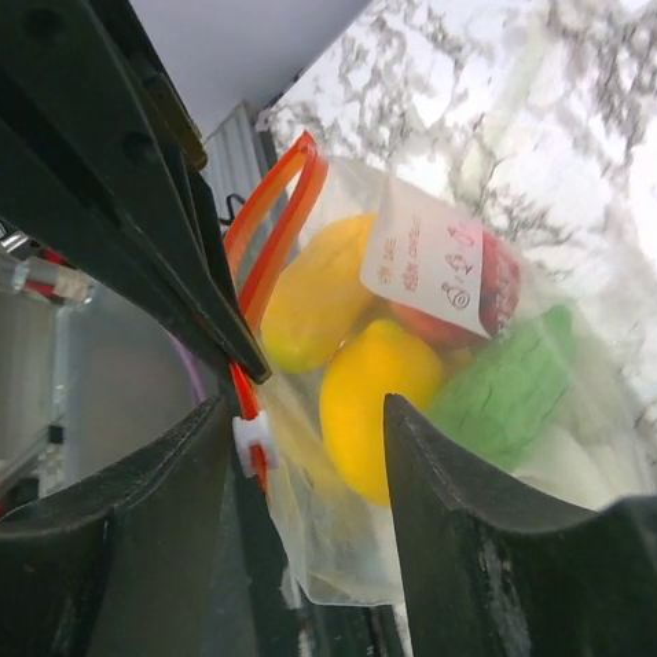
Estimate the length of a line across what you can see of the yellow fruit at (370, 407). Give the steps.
Real size ≈ 7.3 cm
Endpoints: (340, 475), (405, 330)
Size in the image = √((405 - 340)² + (475 - 330)²) = 159 px
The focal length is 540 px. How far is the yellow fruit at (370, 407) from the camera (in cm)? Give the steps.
Depth = focal length × real size / size in the image = 540 × 7.3 / 159 = 24.8 cm
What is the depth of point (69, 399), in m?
0.87
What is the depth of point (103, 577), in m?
0.06
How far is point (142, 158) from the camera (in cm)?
13.6
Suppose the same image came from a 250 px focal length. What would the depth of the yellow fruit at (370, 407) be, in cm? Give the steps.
Depth = focal length × real size / size in the image = 250 × 7.3 / 159 = 11.5 cm
